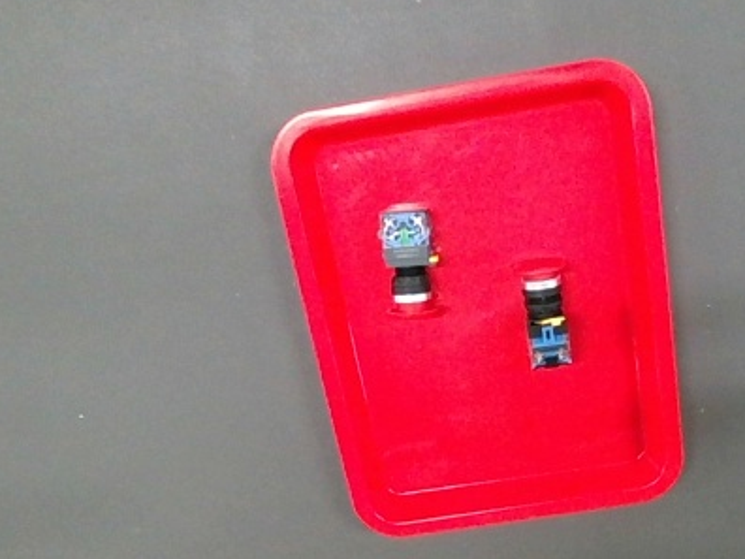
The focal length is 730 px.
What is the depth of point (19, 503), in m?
0.62
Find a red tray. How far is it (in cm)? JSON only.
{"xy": [531, 168], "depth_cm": 53.4}
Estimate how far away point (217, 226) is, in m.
0.55
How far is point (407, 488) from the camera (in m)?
0.61
